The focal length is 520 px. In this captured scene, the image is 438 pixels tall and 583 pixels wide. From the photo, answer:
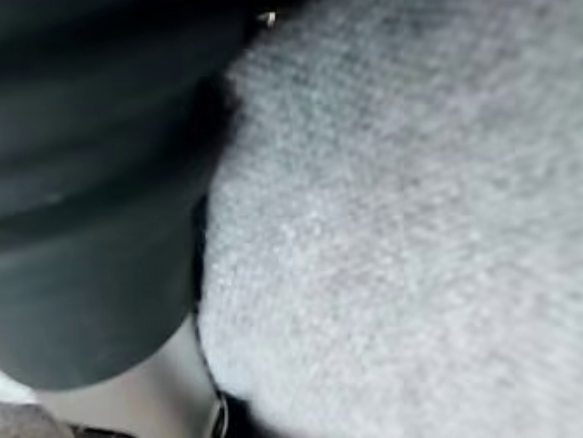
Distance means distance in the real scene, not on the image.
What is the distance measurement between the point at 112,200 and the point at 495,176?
0.05m

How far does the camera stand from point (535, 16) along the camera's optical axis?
57mm

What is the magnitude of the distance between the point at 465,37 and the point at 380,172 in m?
0.02

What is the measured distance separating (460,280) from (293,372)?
1.05 inches

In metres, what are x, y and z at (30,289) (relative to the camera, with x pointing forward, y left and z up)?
(0.069, 0.034, -0.009)

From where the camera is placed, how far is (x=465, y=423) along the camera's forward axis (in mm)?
71

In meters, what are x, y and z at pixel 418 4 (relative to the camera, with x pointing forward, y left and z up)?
(0.065, -0.016, 0.027)

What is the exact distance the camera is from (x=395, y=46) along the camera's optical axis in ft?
0.22

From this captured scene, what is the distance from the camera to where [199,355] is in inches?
3.13

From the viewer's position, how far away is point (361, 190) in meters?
0.07

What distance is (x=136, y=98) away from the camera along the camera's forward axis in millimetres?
60

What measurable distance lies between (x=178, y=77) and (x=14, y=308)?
0.04 metres

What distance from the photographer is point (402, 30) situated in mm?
66

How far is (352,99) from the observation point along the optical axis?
0.230 ft

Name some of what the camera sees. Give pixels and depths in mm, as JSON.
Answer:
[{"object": "fabric", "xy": [519, 207], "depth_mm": 61}]
